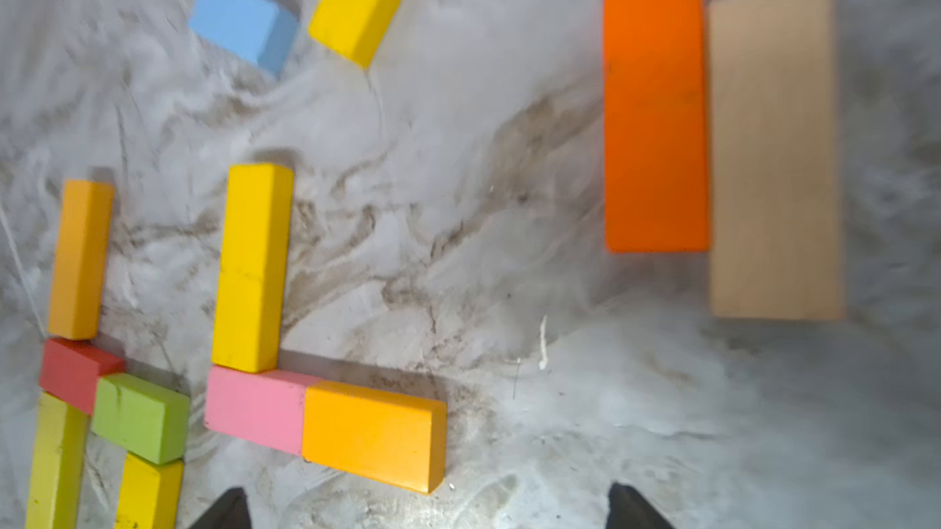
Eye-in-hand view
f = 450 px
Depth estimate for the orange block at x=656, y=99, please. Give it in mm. 141 mm.
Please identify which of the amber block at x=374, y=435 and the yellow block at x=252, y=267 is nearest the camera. The amber block.
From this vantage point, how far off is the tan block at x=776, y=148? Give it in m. 0.127 m.
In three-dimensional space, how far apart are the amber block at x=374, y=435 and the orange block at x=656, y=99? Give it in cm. 14.9 cm.
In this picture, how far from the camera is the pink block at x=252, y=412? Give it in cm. 20.3 cm.
